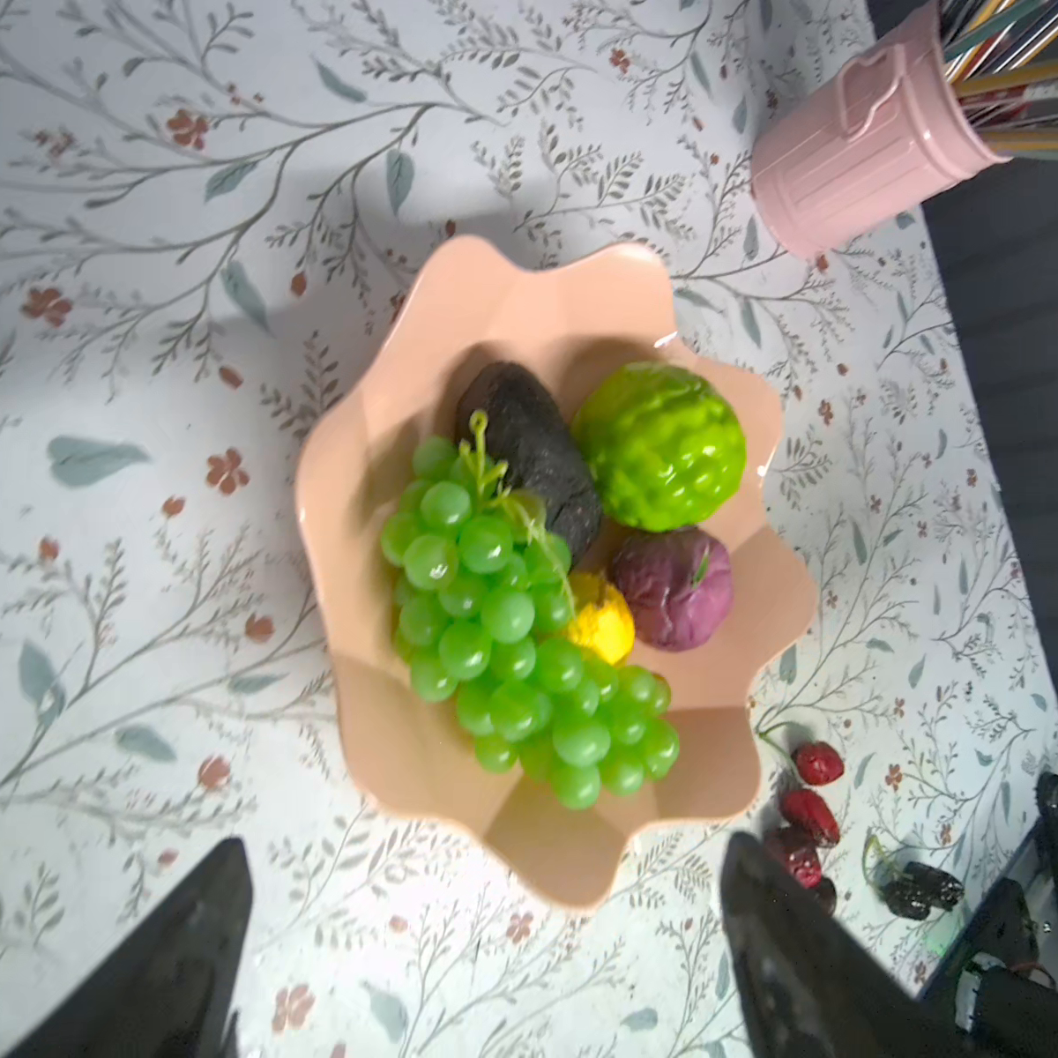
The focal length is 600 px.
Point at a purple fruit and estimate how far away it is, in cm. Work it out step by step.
Pixel: (670, 592)
Edges: (654, 534), (705, 642)
Size in the image = sqrt((705 - 654)^2 + (642 - 534)^2) = 119 px
Actual size ≈ 5.1 cm
Depth = focal length * actual size / size in the image = 600 * 5.1 / 119 = 25.7 cm
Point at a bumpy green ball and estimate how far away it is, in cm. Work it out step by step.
Pixel: (657, 448)
Edges: (628, 364), (696, 524)
Size in the image = sqrt((696 - 628)^2 + (524 - 364)^2) = 174 px
Actual size ≈ 7.1 cm
Depth = focal length * actual size / size in the image = 600 * 7.1 / 174 = 24.5 cm
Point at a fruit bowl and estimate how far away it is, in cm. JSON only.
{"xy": [507, 302], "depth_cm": 25.4}
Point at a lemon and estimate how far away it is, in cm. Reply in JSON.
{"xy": [602, 627], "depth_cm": 24.4}
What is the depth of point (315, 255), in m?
0.263
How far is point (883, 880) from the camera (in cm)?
41.2
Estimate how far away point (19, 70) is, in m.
0.218
